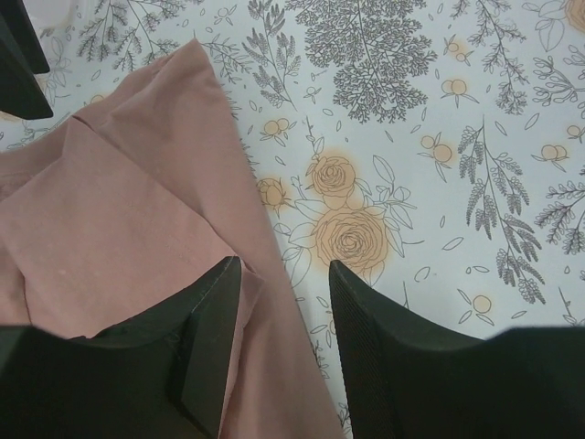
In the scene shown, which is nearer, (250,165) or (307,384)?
(307,384)

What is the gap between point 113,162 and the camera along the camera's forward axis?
0.209 metres

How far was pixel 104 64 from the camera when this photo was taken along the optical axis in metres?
0.264

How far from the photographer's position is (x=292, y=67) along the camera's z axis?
24.3 centimetres

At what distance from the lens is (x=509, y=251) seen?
0.637ft

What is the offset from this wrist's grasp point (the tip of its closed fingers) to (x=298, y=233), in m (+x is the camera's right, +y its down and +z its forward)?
(0.009, -0.012, 0.062)

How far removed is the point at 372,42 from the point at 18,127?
259mm

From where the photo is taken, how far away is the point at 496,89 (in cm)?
22.1

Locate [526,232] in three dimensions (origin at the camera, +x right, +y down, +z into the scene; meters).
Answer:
(0.133, 0.005, 0.196)

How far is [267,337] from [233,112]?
0.147 metres

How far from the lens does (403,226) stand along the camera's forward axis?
0.205 metres

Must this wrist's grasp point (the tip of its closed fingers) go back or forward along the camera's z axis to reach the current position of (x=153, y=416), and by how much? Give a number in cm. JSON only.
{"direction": "back", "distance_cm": 8.8}

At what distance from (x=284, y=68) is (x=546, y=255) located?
19.5 centimetres

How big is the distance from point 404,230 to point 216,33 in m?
0.193

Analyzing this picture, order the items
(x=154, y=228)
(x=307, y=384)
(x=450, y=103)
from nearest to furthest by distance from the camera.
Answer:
1. (x=307, y=384)
2. (x=154, y=228)
3. (x=450, y=103)

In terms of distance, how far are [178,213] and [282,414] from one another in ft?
0.385

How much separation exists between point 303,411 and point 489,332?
4.10 inches

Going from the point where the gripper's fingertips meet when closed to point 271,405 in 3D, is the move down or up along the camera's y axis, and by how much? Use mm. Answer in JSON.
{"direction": "down", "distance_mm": 67}

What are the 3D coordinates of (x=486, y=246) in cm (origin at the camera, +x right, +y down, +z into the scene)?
(11.1, 1.3, 19.6)

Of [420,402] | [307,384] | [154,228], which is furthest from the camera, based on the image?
[154,228]

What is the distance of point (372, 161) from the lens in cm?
21.8

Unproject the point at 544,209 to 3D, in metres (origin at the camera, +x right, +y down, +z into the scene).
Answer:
(0.145, -0.007, 0.198)

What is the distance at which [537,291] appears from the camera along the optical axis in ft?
0.614

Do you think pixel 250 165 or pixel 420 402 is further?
pixel 250 165

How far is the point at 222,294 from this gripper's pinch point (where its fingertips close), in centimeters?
4.1

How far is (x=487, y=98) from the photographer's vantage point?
0.220 m
